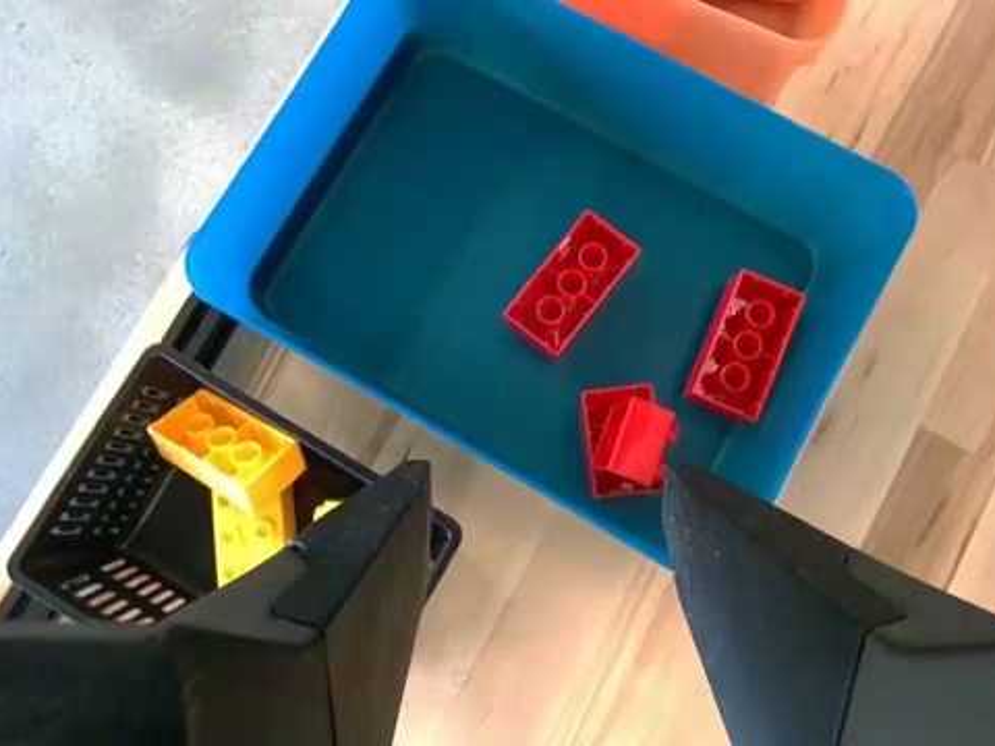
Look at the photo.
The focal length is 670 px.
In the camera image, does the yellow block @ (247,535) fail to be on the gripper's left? no
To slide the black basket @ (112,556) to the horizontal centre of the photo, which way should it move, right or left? right
